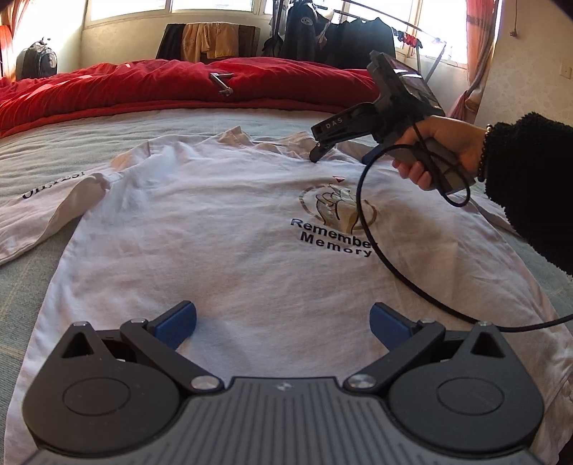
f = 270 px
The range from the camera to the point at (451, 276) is 19.6 cm.
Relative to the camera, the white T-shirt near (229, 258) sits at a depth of 17.9 cm.
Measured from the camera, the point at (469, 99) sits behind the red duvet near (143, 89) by 84.6 cm.
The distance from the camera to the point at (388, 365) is 6.7 cm.
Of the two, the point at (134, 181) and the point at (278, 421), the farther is the point at (134, 181).
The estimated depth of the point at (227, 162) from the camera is 31.1 cm.
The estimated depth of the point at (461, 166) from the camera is 22.1 cm.
